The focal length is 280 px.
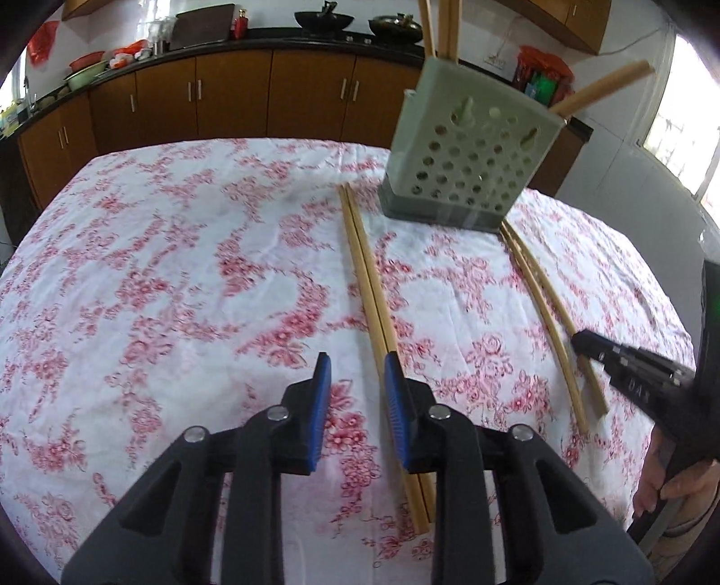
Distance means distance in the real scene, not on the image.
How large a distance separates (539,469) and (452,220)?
0.22 m

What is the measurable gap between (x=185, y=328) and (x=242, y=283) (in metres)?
0.05

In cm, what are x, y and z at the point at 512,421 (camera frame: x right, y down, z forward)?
(9.3, 7.7, 13.5)

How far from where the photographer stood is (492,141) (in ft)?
0.57

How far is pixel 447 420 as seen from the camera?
74 mm

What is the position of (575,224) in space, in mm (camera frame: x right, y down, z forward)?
(383, -122, 366)

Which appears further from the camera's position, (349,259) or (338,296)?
(349,259)

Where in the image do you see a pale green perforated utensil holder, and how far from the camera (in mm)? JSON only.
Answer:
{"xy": [470, 153], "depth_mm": 185}

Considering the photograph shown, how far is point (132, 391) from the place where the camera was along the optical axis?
0.10 meters

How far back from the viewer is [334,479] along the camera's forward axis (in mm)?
105

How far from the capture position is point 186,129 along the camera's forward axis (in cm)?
102.7

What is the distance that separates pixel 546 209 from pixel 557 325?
0.873ft

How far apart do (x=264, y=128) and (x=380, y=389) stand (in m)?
1.40

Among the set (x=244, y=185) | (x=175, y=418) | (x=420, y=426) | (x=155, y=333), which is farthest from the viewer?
(x=244, y=185)

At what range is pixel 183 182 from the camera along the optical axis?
0.22m

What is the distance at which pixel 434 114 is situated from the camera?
158 mm

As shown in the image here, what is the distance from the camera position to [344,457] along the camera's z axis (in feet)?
0.37

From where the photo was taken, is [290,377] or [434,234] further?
[434,234]
